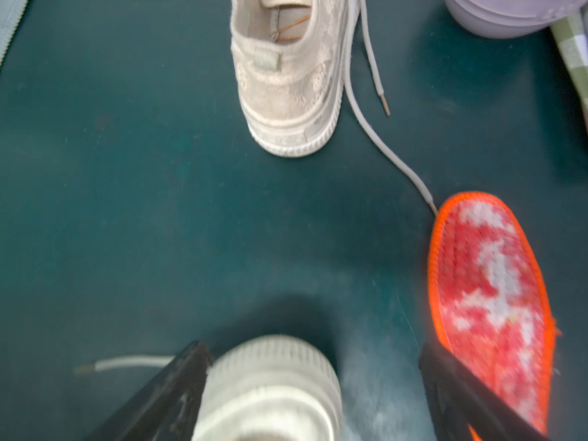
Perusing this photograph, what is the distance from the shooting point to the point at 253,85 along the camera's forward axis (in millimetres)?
168

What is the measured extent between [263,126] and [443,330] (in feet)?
0.62

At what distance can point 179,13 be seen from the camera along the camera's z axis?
0.27 m

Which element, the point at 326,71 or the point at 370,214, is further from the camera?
the point at 370,214

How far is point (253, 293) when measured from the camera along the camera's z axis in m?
0.21

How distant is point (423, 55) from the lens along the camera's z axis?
0.707 ft

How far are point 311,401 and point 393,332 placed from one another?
0.08 meters

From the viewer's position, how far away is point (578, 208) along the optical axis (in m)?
0.18

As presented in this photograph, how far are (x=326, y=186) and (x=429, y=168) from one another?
86 mm

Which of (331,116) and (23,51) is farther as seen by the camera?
(23,51)

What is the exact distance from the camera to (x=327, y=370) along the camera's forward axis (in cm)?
16.4

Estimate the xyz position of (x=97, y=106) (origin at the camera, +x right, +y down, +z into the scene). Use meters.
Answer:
(-0.208, -0.113, 0.271)

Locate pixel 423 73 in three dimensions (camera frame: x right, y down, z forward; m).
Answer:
(0.116, -0.122, 0.213)

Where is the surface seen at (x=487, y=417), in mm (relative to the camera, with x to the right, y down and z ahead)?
(52, 49, 65)

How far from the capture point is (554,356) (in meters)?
0.17

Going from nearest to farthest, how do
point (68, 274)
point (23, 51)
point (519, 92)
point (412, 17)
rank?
point (519, 92)
point (412, 17)
point (68, 274)
point (23, 51)

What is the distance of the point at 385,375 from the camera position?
182mm

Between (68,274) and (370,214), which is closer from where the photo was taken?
(370,214)

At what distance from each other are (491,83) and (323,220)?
179mm

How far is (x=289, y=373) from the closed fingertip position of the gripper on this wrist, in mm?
64

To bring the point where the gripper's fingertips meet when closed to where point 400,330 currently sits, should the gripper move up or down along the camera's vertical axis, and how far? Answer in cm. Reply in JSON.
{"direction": "down", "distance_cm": 2.8}

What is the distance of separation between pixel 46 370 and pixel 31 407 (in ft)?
0.10

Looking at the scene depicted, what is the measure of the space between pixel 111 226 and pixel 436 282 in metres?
0.29

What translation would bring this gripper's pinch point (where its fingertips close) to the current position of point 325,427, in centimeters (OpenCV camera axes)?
(0.9, 6.1, 4.7)

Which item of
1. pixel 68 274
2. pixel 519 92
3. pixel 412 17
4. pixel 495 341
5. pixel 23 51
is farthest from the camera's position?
pixel 23 51

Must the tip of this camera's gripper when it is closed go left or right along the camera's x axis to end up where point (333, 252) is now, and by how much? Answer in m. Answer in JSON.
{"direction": "right", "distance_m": 0.024}

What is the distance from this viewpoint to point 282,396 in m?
0.14
